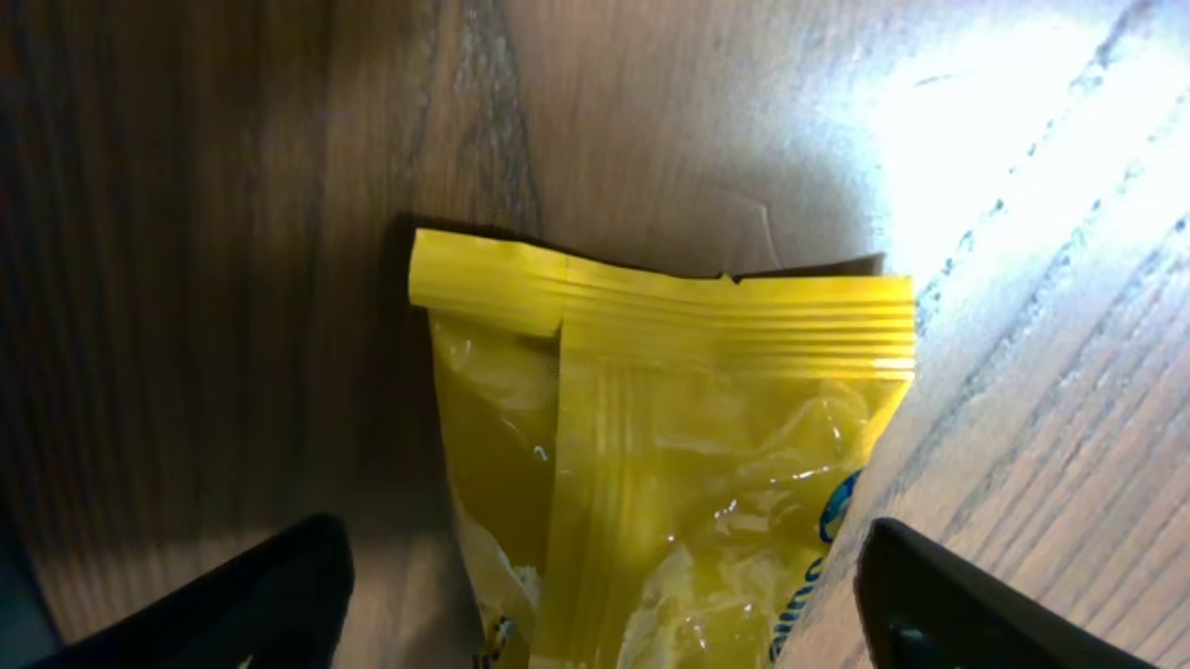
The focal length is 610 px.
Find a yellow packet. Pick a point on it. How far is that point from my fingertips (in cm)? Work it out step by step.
Where the fingertips would meet: at (594, 548), depth ≈ 9.5 cm
Yellow packet: at (729, 387), depth ≈ 7.5 cm
Forward = object depth − fingertip depth = 7.5 − 9.5 = -2.0 cm
Right of the fingertips ≈ 1.7 cm
Down from the fingertips ≈ -2.7 cm
Distance = √(forward² + right² + down²) = √((-2.0)² + 1.7² + (-2.7)²) = 3.8 cm
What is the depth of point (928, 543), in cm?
8.2
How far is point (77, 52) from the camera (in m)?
0.070
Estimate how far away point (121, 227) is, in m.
0.080
